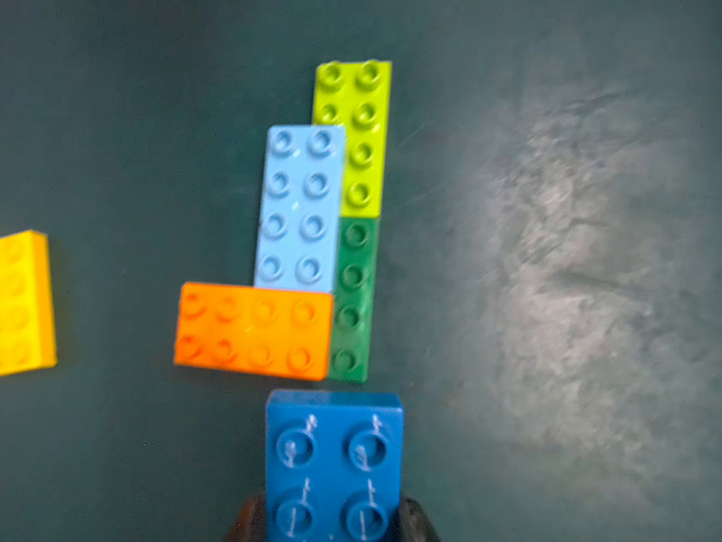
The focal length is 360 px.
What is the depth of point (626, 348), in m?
0.14
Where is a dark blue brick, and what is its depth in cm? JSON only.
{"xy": [334, 451], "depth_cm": 8.1}
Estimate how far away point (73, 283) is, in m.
0.18
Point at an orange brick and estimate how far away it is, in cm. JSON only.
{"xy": [253, 330], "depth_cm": 14.5}
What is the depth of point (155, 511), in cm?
16.8
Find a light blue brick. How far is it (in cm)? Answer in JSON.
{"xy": [301, 208], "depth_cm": 14.6}
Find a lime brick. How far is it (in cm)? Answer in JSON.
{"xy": [353, 135], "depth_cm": 15.4}
